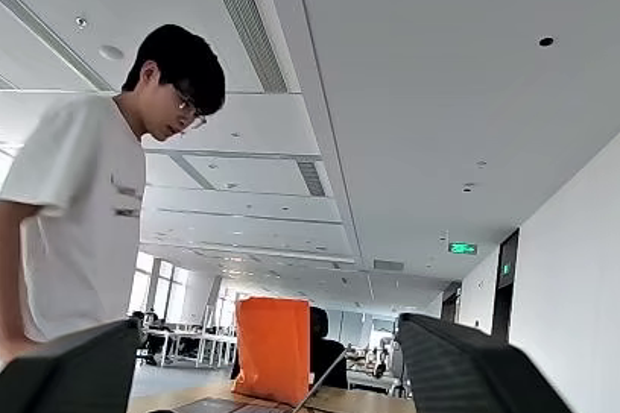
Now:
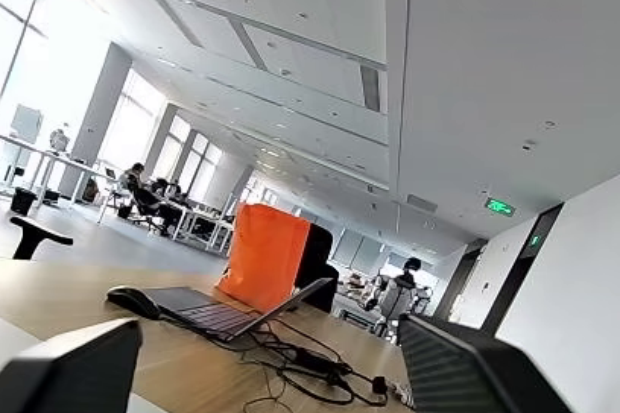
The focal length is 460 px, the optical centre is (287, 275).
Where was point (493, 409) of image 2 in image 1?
on the gripper
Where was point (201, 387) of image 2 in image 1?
out of view
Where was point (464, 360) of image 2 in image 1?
on the gripper
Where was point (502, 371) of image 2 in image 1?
on the gripper
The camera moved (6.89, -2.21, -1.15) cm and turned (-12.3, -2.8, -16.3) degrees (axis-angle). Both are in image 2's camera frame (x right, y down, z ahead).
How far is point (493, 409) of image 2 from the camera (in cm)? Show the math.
Match in image 1: it moves with the camera, so can't triangulate
Estimated depth ≈ 6.8 cm
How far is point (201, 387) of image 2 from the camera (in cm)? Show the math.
Match in image 1: out of view, so can't triangulate
Estimated depth ≈ 58.9 cm
